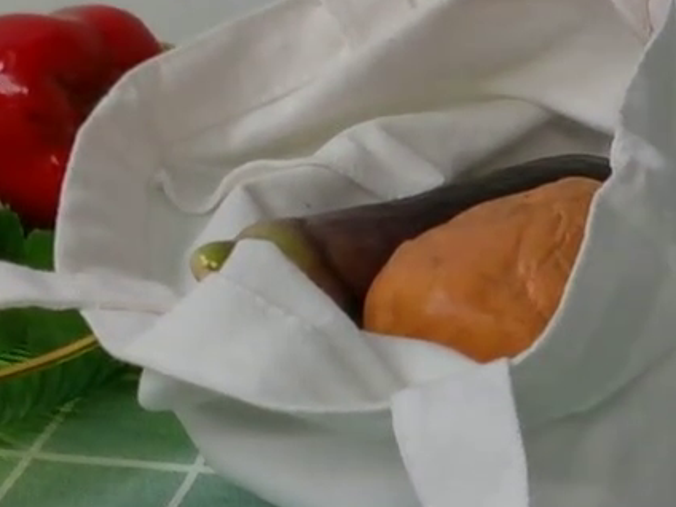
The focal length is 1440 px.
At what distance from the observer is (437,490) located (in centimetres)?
27.4

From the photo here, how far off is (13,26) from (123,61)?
0.113 feet

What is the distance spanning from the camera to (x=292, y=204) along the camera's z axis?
42.1cm

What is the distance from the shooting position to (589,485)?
32.5 cm

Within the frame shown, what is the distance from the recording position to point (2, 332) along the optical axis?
401mm

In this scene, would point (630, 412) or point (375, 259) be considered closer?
point (630, 412)

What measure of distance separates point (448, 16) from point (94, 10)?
125 millimetres

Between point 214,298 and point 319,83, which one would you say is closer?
point 214,298

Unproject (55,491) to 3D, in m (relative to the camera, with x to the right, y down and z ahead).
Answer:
(-0.075, 0.064, 0.403)

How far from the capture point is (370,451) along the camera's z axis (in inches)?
12.53

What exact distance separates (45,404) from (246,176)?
8.6 centimetres

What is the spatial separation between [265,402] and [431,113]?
19.1cm

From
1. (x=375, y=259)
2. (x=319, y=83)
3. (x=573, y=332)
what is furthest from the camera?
(x=319, y=83)

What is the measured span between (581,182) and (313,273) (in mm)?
77

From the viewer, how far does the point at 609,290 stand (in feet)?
1.023

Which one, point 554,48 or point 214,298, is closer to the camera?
point 214,298

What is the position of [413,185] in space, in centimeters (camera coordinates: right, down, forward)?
(2.3, -2.1, 44.6)

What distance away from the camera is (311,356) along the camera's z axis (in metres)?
0.306

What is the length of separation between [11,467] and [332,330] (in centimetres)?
14.0

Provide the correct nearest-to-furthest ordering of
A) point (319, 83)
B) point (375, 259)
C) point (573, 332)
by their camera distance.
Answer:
point (573, 332), point (375, 259), point (319, 83)

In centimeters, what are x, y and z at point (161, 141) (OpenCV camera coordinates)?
(-5.1, -3.3, 44.5)

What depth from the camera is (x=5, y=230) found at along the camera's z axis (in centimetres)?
44.8

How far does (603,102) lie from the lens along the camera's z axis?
1.562 feet
